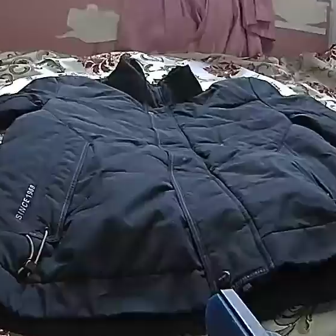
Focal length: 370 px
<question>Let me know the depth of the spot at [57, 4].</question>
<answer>1.433 m.</answer>
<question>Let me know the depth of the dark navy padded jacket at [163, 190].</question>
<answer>0.422 m.</answer>
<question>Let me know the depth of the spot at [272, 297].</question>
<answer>0.313 m.</answer>
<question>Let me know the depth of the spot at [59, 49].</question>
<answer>1.511 m.</answer>
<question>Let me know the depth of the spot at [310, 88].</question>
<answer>1.342 m.</answer>
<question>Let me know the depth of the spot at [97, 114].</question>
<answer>0.641 m.</answer>
